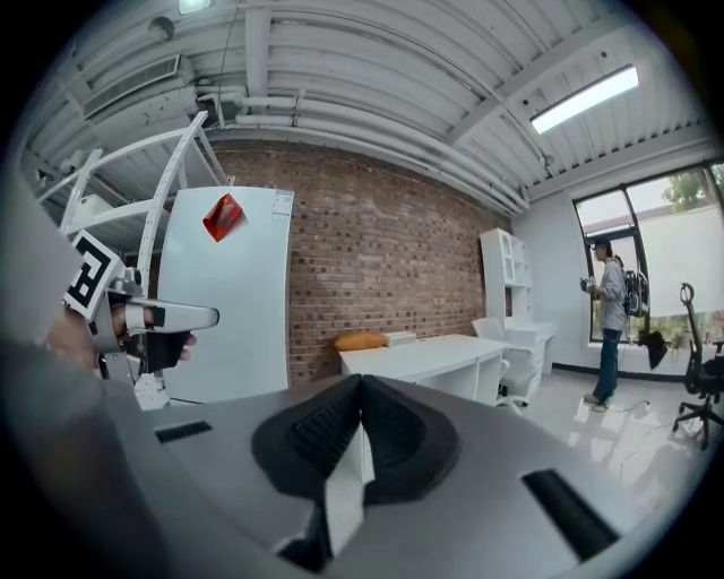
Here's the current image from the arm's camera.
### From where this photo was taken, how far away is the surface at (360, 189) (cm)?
140.7

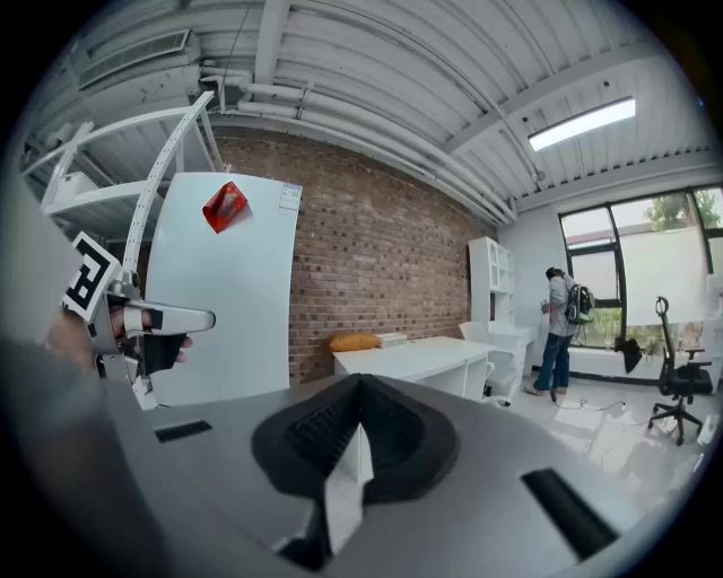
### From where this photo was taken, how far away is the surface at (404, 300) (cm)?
156.6

